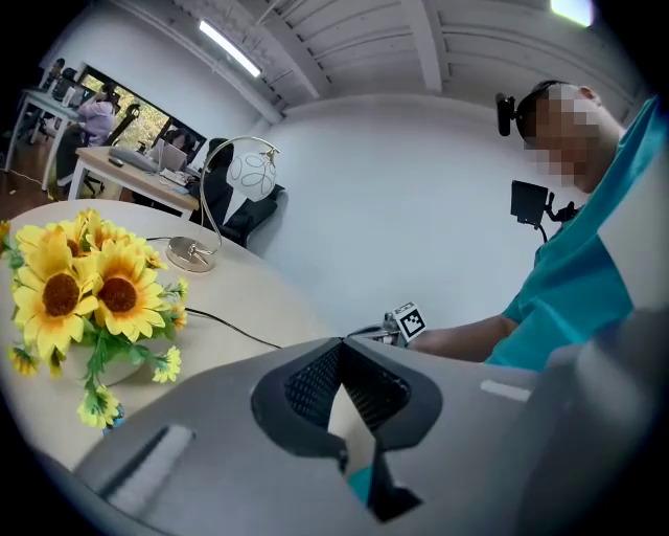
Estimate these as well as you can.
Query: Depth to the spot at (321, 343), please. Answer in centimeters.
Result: The camera is 9.5 cm from the spot at (321, 343).
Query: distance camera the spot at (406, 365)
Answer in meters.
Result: Roughly 0.062 m.
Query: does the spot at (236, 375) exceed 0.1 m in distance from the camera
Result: Nope.
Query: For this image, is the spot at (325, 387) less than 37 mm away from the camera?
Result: Nope.
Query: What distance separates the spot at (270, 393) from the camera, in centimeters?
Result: The spot at (270, 393) sits about 4.6 cm away.
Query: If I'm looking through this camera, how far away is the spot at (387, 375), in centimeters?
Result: I'd say 6.1 cm.
